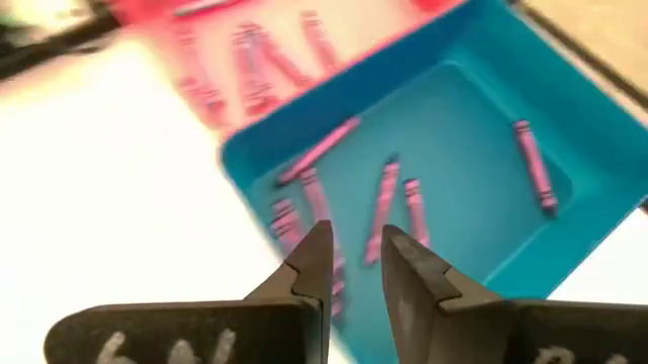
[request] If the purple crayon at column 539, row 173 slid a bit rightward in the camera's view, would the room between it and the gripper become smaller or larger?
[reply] Larger.
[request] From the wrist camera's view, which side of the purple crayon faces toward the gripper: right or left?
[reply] Left.
